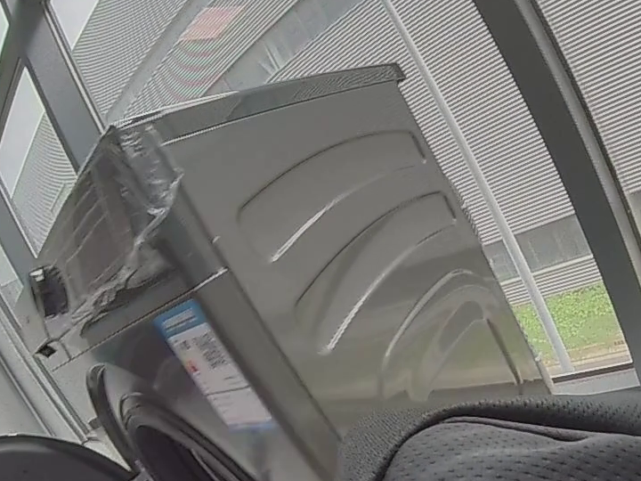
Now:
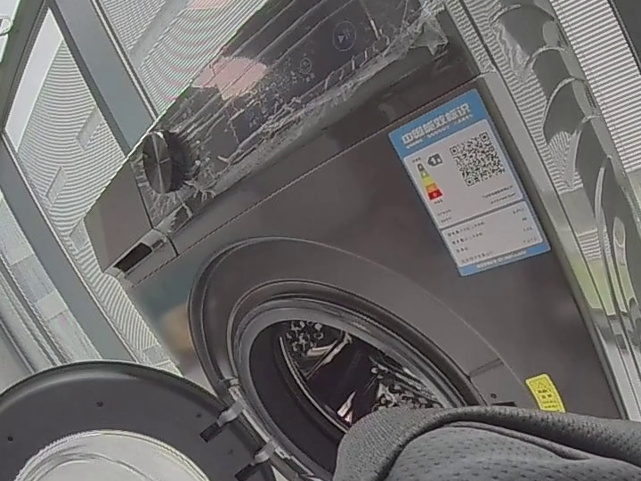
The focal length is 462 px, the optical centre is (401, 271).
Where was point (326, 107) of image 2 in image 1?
[114, 289]
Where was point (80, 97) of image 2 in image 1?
[60, 146]
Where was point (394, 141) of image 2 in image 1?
[159, 325]
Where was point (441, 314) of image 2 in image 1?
[234, 450]
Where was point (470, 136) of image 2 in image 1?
[201, 333]
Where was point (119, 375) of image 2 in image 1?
[41, 448]
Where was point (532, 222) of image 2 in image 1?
[260, 403]
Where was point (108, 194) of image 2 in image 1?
[24, 298]
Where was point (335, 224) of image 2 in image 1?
[149, 369]
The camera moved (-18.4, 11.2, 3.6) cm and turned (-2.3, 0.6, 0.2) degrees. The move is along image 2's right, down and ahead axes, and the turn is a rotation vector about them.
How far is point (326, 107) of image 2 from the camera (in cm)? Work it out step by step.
Match in image 1: (114, 289)
Lens distortion: too large to triangulate
Depth by eye: about 29.7 cm
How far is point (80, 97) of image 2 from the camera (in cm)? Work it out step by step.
Match in image 1: (60, 146)
Lens distortion: too large to triangulate
Depth by eye: about 160.6 cm
